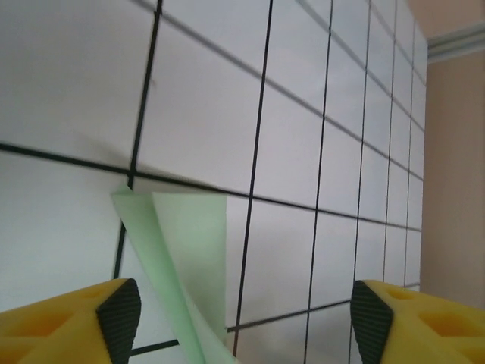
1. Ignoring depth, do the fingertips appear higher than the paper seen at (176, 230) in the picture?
no
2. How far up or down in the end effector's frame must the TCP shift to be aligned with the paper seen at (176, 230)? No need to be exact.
4 centimetres down
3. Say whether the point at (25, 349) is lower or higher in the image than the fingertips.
lower
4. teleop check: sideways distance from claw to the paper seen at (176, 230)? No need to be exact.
4 centimetres left
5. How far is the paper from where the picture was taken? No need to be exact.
19 centimetres
